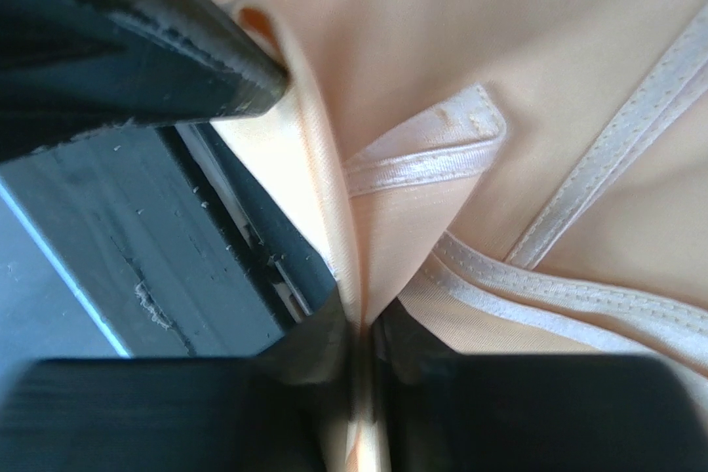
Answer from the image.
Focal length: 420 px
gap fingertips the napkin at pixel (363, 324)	0.040 metres
